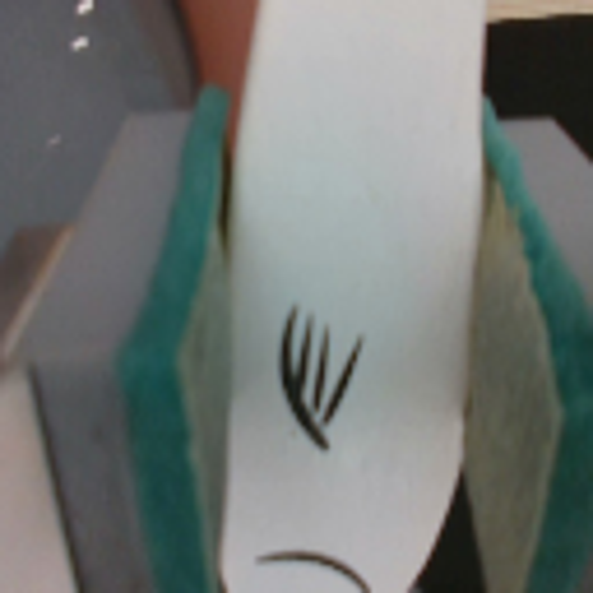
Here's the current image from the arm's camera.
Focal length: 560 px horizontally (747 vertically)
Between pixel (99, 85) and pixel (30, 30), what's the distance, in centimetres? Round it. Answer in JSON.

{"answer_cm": 3}

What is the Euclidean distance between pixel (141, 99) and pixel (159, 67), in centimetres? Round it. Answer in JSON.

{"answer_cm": 1}

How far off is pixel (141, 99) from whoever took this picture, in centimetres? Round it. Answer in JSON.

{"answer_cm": 22}

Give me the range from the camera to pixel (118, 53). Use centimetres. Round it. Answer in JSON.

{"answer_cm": 21}

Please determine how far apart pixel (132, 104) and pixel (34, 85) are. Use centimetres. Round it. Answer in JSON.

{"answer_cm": 4}

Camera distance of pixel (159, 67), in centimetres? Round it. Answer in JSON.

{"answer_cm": 22}

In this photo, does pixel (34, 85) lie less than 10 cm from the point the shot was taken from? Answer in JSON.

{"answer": false}

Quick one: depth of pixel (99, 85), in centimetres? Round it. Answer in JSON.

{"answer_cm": 22}

